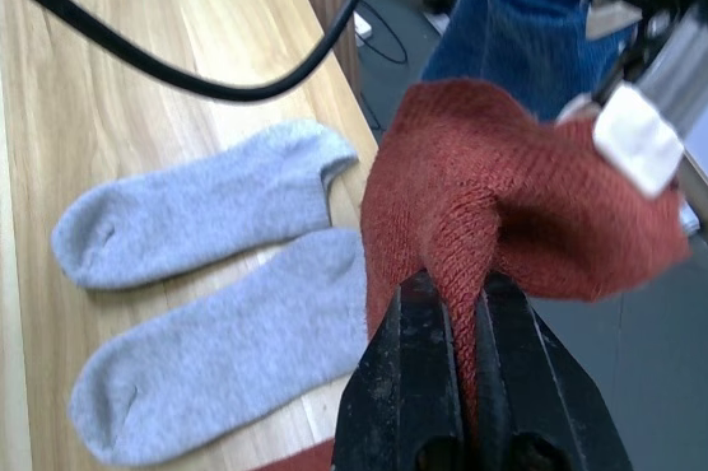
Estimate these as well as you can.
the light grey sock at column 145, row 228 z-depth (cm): 30.2
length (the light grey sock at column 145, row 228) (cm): 18.4
